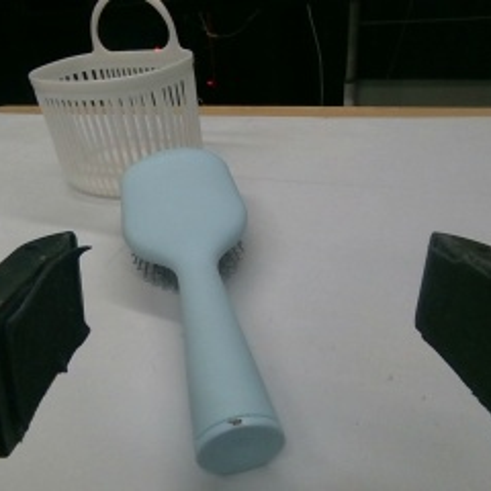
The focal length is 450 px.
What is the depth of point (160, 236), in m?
0.23
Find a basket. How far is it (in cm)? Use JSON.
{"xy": [117, 97], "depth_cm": 30.4}
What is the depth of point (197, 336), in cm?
17.2
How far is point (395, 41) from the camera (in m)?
1.48
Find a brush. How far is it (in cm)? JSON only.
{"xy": [183, 207], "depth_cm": 24.6}
